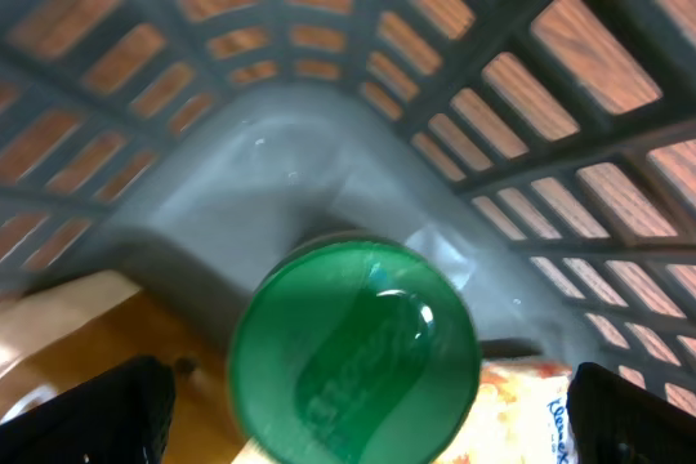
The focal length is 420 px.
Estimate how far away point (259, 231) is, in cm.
18.9
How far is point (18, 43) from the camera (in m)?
0.086
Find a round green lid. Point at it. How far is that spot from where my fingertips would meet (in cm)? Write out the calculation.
Where the fingertips would meet: at (363, 381), depth ~ 9.5 cm
Round green lid: at (356, 355), depth ~ 10.6 cm
Forward = object depth - fingertip depth = 10.6 - 9.5 = 1.1 cm
Right of the fingertips ~ -0.2 cm
Down from the fingertips ~ -0.3 cm
Distance = sqrt(forward**2 + right**2 + down**2) = sqrt(1.1**2 + (-0.2)**2 + (-0.3)**2) = 1.2 cm
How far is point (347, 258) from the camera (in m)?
0.105
